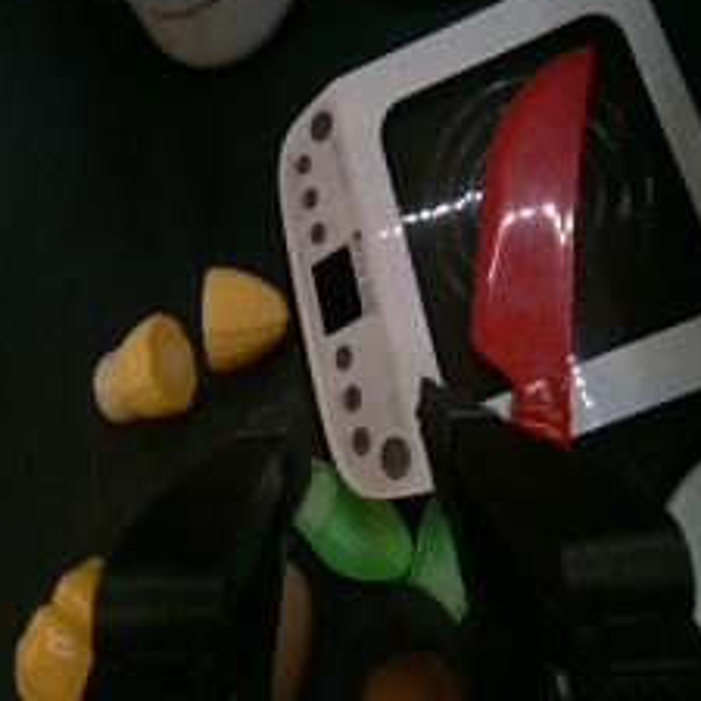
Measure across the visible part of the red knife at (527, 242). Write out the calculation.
Physical size ≈ 3.9 cm
Edges: (479, 239), (572, 245)
Apparent size = √((572 − 479)² + (245 − 239)²) = 93 px
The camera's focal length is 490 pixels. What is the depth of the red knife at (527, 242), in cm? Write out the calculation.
Distance from the camera = focal length × physical size ÷ apparent size = 490 × 3.9 ÷ 93 = 20.5 cm
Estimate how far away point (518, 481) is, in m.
0.088
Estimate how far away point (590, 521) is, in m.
0.075
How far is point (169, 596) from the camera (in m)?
0.071
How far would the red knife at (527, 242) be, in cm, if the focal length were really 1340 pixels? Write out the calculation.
Distance from the camera = focal length × physical size ÷ apparent size = 1340 × 3.9 ÷ 93 = 56.2 cm
